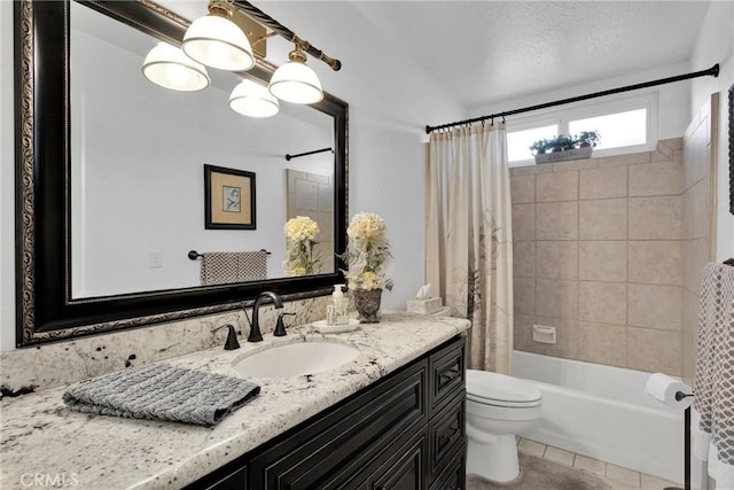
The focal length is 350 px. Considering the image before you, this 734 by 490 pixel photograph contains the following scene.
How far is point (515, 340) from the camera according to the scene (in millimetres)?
3064

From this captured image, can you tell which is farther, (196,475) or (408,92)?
(408,92)

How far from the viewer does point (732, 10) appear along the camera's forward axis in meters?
1.50

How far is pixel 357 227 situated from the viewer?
158cm

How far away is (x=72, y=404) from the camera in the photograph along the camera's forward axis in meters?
0.70

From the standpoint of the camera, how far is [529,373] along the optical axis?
2951 mm

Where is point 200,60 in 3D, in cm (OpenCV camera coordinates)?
(-50, -55, 105)

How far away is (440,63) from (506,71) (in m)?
0.52

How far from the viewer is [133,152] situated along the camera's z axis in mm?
1020

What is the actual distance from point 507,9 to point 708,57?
1.14 metres

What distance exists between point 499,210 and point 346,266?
122cm

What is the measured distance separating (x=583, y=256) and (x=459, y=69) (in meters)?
1.76

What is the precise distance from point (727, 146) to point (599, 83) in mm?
1634

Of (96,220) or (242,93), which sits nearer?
(96,220)

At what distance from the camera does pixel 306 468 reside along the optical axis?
76 centimetres

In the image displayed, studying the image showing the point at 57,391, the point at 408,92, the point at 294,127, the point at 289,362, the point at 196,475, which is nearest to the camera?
the point at 196,475

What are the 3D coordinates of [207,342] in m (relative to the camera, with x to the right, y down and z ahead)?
(-0.52, 0.32, 1.14)

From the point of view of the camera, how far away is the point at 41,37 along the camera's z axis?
2.70 ft

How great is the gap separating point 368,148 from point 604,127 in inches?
88.8

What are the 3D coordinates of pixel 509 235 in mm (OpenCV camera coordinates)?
(968, -62, 2379)

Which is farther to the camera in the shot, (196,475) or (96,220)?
(96,220)

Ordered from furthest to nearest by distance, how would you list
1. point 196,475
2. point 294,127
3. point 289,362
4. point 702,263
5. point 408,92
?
point 408,92 > point 702,263 > point 294,127 > point 289,362 > point 196,475

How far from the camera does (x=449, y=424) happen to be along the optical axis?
1397 mm
